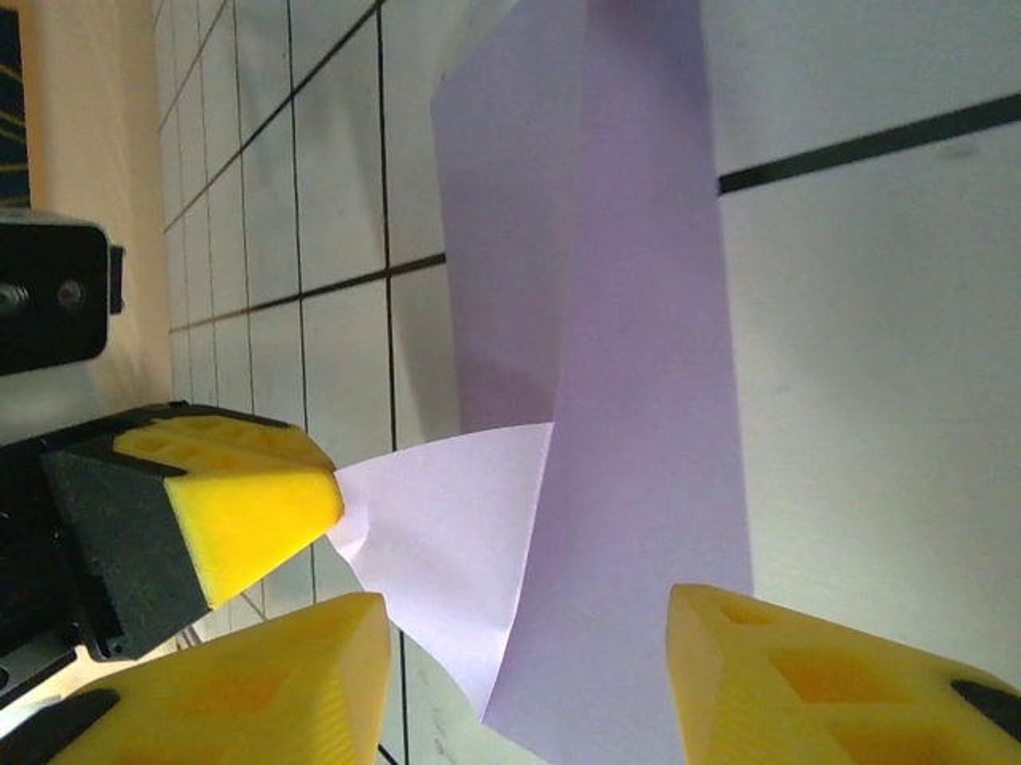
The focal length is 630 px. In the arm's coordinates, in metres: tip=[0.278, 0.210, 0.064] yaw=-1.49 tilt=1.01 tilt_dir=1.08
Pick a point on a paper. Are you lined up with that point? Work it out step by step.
Paper: at (434, 533)
Going straight down, the gripper lands at: (737, 560)
Error right in the picture ~ -0.075 m
Error up in the picture ~ -0.003 m
Picture right, in the arm's axes = (cos(yaw), sin(yaw)) = (cos(-1.49), sin(-1.49)) = (0.081, -0.997)
Picture up, in the arm's axes = (-sin(yaw), cos(yaw)) = (0.997, 0.081)
Move = error right * picture right + error up * picture up = -0.075 * (0.081, -0.997) + (-0.003) * (0.997, 0.081) = (-0.009, 0.075) m
Goal = tip + move = (0.278, 0.210) + (-0.009, 0.075) = (0.269, 0.285) m
Distance to move = sqrt((-0.009)**2 + 0.075**2) = 0.076 m
Lined up (within 0.02 m)? 0.076 >= 0.02, so no
